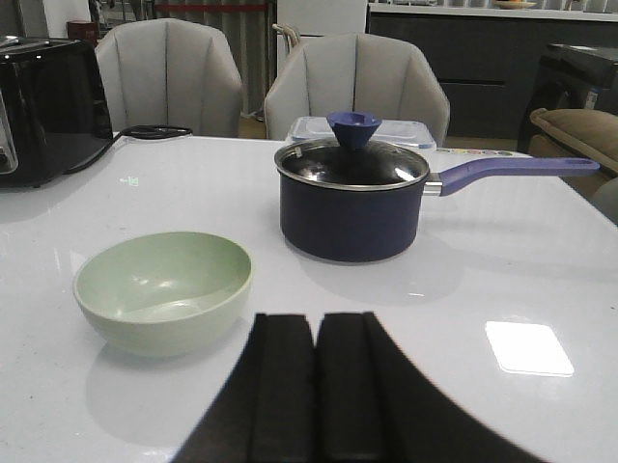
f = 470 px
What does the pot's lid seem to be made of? It seems to be made of clear glass with a metal rim.
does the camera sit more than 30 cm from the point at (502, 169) Yep.
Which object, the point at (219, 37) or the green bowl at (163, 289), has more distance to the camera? The point at (219, 37).
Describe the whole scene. A shiny white table fills most of the view, with a few kitchen items on it and a dark gripper at the bottom of the frame. Two light-coloured padded chairs stand at the far side of the table. Behind them is an indoor area with dark cabinet-like furniture and a pale countertop.
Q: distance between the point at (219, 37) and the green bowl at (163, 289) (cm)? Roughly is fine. Approx. 121 cm.
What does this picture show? A white table holds a pale green bowl, a dark blue pot with a lid and a long handle, and a black appliance, with the dark gripper reaching in from the bottom edge.
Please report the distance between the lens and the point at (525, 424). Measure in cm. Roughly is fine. Approx. 33 cm.
